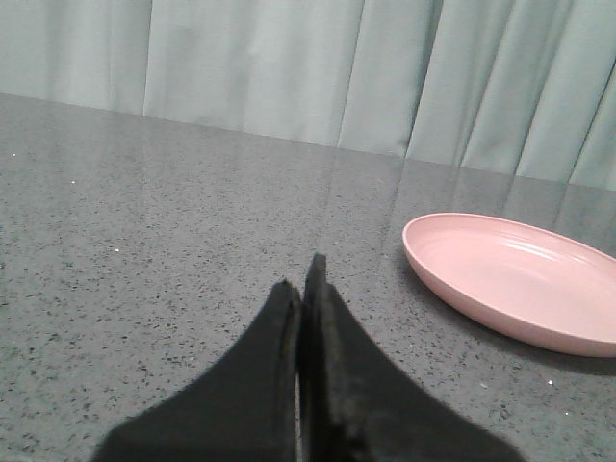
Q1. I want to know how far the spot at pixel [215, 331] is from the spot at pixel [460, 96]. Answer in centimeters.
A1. 61.8 cm

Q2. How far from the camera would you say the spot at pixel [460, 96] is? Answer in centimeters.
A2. 75.2 cm

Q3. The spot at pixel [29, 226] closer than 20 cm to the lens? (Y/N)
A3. N

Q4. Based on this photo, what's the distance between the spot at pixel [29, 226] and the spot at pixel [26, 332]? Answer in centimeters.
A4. 13.4 cm

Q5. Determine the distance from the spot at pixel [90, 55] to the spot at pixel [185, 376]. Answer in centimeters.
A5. 65.0 cm

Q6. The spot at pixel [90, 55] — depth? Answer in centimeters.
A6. 72.8 cm

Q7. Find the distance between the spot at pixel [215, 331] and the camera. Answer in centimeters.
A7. 26.8 cm

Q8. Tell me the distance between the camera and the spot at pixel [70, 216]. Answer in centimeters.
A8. 38.0 cm

